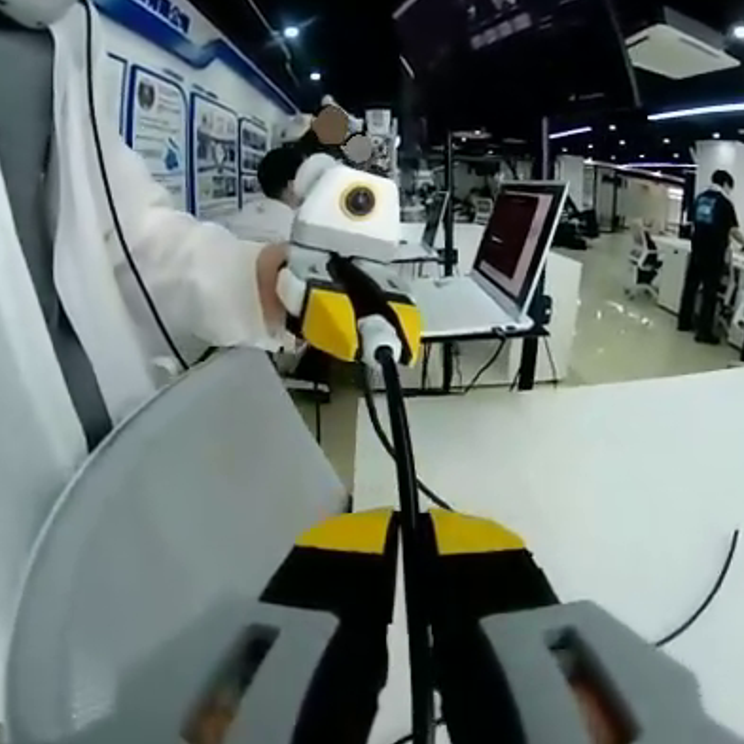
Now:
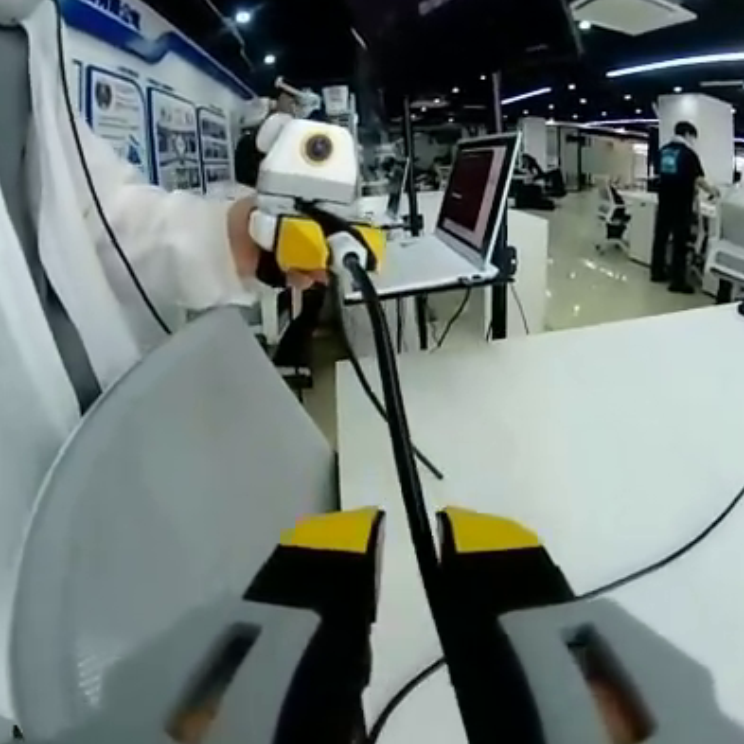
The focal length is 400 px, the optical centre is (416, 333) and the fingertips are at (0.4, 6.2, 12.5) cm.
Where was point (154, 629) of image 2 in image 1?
[154, 642]
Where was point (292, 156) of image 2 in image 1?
[331, 207]
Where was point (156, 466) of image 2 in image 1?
[165, 507]
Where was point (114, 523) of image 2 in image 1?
[120, 562]
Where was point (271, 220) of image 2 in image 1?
[300, 286]
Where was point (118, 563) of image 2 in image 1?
[121, 600]
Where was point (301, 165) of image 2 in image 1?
[340, 218]
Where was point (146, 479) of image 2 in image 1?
[155, 520]
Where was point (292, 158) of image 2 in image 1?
[330, 209]
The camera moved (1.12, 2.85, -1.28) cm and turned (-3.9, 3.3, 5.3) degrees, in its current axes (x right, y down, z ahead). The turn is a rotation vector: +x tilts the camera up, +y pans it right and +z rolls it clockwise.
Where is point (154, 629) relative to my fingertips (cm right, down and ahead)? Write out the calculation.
Same point in image 1: (154, 642)
Lens distortion: too large to triangulate
Depth by eye: about 15.7 cm
Right of the camera: about -16.5 cm
Down from the camera: about 18.6 cm
From the fingertips = (right, down, depth) - fingertips = (-16.5, 18.6, 15.7) - (0.4, 6.2, 12.5) = (-16.9, 12.4, 3.2) cm
Between the fingers? no
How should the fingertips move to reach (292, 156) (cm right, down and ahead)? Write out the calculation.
Same point in image 1: (331, 207)
Lens distortion: too large to triangulate
Depth by eye: about 26.9 cm
Right of the camera: about -9.3 cm
Down from the camera: about -13.3 cm
From the fingertips = (right, down, depth) - fingertips = (-9.3, -13.3, 26.9) - (0.4, 6.2, 12.5) = (-9.7, -19.5, 14.4) cm
Between the fingers? no
